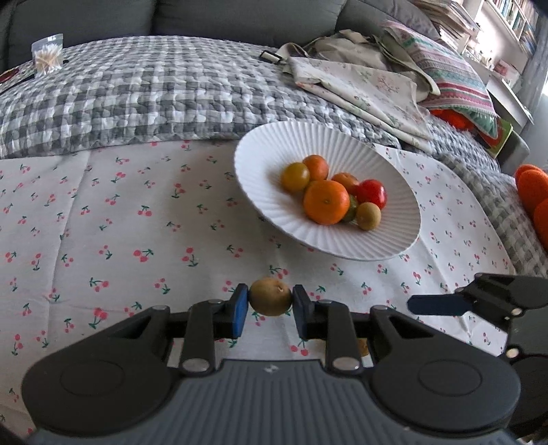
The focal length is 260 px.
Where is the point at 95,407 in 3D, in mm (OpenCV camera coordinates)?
(-40, 41, 37)

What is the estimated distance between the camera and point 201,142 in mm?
296

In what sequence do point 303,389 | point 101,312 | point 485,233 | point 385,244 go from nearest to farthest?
1. point 303,389
2. point 101,312
3. point 385,244
4. point 485,233

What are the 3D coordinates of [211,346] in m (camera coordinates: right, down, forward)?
(-0.017, 0.034, 0.068)

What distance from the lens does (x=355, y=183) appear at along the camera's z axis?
0.268 m

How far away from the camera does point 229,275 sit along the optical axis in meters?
0.201

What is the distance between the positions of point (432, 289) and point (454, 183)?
0.255 metres

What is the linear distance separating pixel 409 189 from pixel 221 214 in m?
0.223

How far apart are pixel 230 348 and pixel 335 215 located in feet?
0.470

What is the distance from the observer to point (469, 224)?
32.0 cm

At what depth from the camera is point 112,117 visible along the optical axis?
0.250 metres

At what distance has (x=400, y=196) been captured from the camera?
27.9 centimetres

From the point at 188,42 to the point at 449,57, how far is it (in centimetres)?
74.3

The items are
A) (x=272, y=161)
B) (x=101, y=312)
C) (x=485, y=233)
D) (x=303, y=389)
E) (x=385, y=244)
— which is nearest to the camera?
(x=303, y=389)

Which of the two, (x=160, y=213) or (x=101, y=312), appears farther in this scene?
(x=160, y=213)

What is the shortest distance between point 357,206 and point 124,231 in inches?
8.98

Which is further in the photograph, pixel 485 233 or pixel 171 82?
pixel 485 233

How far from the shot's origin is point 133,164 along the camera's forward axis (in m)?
0.258

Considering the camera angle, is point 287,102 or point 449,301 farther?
point 287,102

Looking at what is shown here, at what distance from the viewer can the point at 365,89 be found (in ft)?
1.535

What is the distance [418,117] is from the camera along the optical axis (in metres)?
0.440

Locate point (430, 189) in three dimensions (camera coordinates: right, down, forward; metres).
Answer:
(0.266, -0.066, 0.360)

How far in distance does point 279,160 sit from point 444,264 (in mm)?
246
